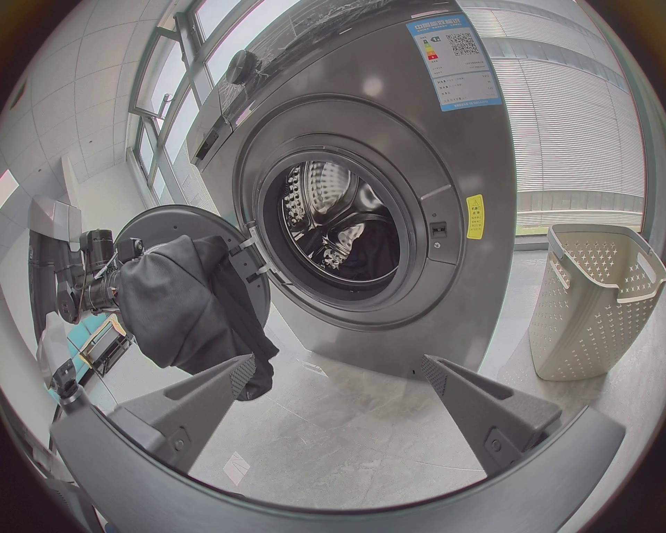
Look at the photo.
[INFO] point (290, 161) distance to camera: 25 cm.
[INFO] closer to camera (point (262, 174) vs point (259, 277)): Point (262, 174).
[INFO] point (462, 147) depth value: 14 cm.
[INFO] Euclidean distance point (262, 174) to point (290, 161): 8 cm.
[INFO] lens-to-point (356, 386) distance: 52 cm.
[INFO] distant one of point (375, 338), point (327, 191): Point (327, 191).
